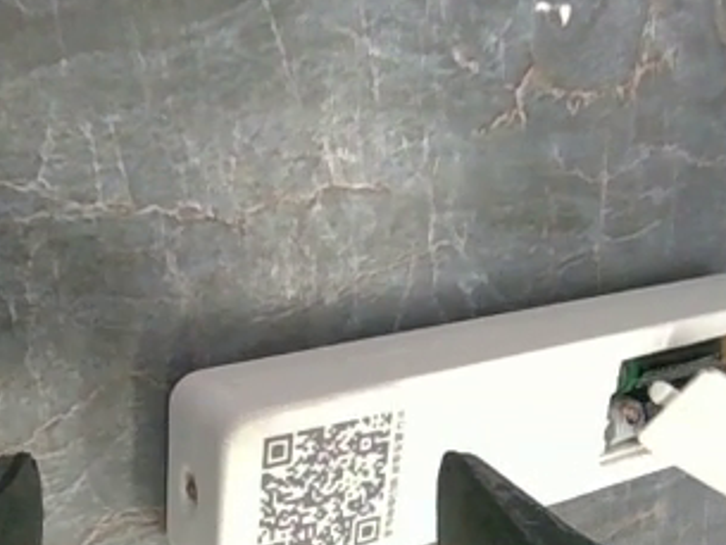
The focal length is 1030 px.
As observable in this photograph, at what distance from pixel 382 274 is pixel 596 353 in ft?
0.145

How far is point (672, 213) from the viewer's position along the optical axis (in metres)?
0.236

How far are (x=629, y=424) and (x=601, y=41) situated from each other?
0.249 ft

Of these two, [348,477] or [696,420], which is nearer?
[348,477]

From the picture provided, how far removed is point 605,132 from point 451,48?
4.6 centimetres

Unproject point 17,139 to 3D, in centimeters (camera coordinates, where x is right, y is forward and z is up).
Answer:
(-4.9, 14.2, 1.9)

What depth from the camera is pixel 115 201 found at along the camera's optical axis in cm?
15.4

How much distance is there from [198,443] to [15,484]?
0.040 meters

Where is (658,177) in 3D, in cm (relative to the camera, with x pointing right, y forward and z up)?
(6.2, 23.0, 2.0)

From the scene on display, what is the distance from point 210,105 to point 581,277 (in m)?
0.099

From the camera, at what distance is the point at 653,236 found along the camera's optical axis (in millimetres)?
234

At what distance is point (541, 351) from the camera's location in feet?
0.626

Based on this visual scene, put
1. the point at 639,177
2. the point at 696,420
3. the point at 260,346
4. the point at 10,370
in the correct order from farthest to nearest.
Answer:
the point at 639,177 → the point at 696,420 → the point at 260,346 → the point at 10,370

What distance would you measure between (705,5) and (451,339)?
3.54 inches

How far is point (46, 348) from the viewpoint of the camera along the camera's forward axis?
0.154m

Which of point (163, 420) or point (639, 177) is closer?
point (163, 420)

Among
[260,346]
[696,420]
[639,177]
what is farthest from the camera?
[639,177]

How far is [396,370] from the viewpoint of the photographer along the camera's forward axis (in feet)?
0.577

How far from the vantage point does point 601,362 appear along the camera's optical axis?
20.2 centimetres

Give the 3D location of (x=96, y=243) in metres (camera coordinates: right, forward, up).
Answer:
(-0.041, 0.154, 0.004)

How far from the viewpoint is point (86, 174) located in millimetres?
150

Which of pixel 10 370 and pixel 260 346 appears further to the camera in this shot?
pixel 260 346

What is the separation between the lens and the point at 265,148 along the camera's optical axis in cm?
16.8
